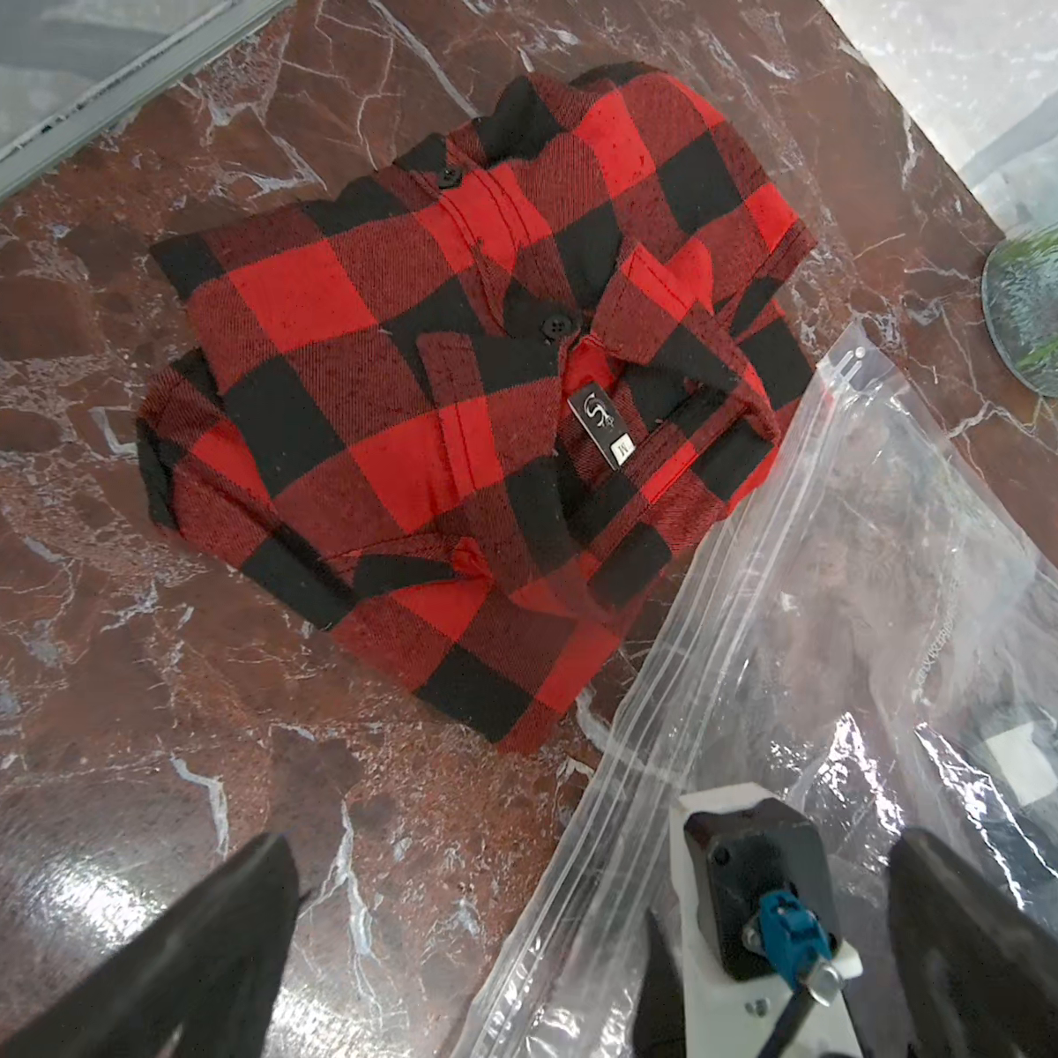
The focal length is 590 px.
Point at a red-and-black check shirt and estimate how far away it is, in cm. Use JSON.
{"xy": [368, 450], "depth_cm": 22.6}
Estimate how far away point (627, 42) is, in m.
0.354
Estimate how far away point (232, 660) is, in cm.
23.2
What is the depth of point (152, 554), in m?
0.228
